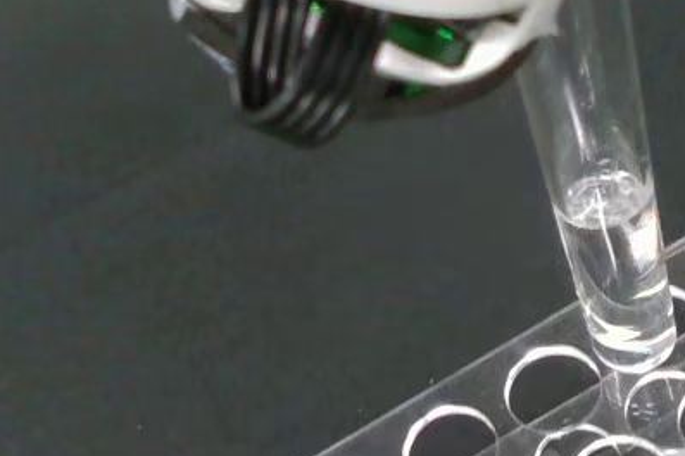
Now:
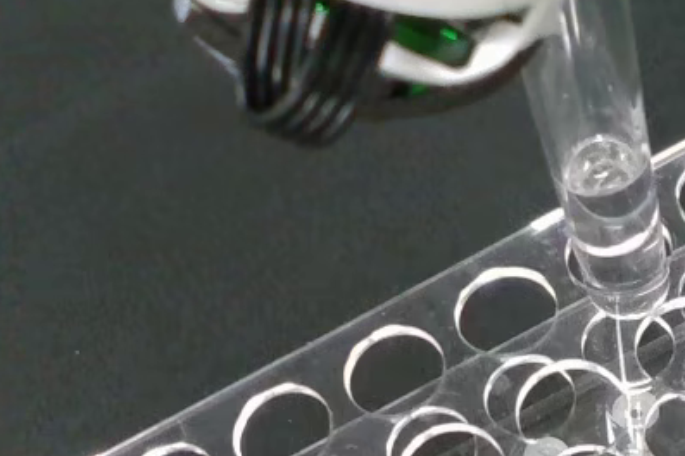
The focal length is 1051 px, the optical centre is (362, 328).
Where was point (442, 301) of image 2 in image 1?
[491, 381]
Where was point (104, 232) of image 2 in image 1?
[158, 307]
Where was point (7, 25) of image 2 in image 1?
[56, 108]
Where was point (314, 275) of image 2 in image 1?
[362, 343]
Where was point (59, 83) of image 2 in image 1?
[108, 164]
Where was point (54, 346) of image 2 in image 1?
[117, 420]
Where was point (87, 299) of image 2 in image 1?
[145, 374]
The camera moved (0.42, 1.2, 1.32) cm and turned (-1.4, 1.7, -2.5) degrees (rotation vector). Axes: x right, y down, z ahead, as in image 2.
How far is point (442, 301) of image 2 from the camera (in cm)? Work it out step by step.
Match in image 1: (491, 381)
Lens distortion: small
With the camera's turn undone = (491, 381) rotated by (1.4, -1.7, 2.5) degrees = (457, 360)
Shift in y = 360 − 301 = 59 px
Pixels from centre = 360 − 328 = 32 px
Depth = (focal length × move down − pixels from centre × move ahead) ÷ shift = (1051 × 1.2 − 32 × 1.32) ÷ 59 = (1261.2 − 42.24) ÷ 59 = 1218.96 ÷ 59 = 20.7 cm
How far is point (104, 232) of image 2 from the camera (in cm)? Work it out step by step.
Match in image 1: (158, 307)
Lens distortion: small
With the camera's turn undone = (158, 307) rotated by (1.4, -1.7, 2.5) degrees = (127, 271)
Shift in y = 271 − 232 = 39 px
Pixels from centre = 271 − 328 = -57 px
Depth = (focal length × move down − pixels from centre × move ahead) ÷ shift = (1051 × 1.2 − (-57) × 1.32) ÷ 39 = (1261.2 − (-75.24)) ÷ 39 = 1336.44 ÷ 39 = 34.3 cm
